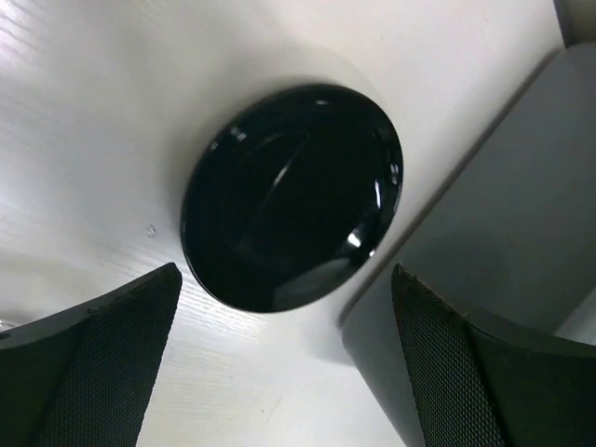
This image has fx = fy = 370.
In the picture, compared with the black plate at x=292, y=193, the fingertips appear lower.
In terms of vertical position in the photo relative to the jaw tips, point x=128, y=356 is further down.
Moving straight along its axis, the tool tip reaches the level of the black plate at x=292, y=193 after 2.7 inches.
